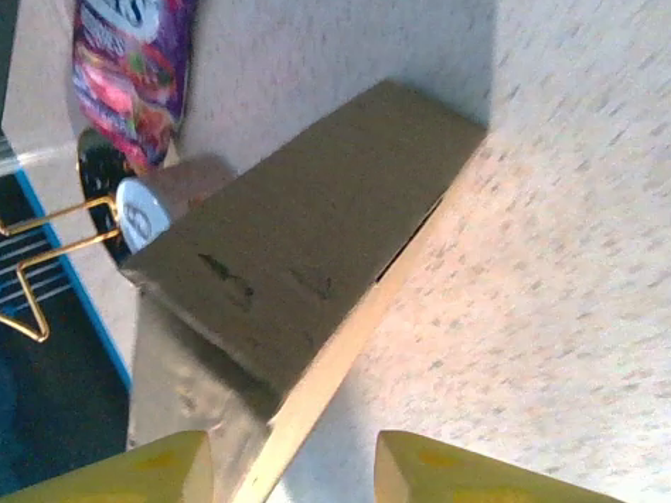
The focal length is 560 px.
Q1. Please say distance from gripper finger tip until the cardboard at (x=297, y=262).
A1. 68 millimeters

